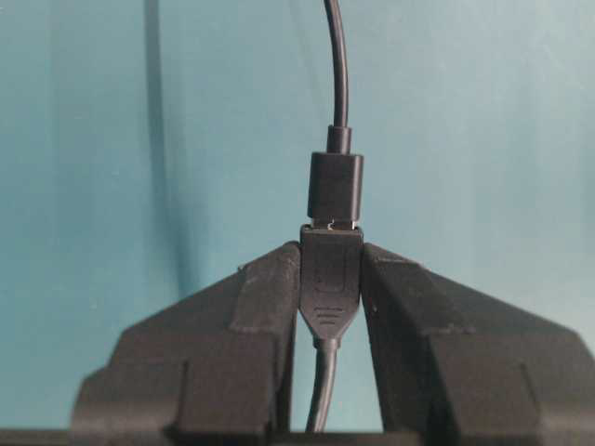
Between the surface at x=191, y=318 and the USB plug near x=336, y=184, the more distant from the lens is the USB plug near x=336, y=184.
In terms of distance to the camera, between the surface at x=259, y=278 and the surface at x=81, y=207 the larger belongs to the surface at x=81, y=207.
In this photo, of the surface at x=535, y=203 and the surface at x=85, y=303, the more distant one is the surface at x=535, y=203.
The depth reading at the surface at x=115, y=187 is 7.4 in.
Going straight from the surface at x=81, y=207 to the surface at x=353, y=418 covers 4.7 in.
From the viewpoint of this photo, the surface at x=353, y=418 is 8.4 in away.
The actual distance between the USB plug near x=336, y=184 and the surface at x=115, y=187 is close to 2.9 in.
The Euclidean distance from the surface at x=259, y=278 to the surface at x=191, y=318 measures 0.9 in.
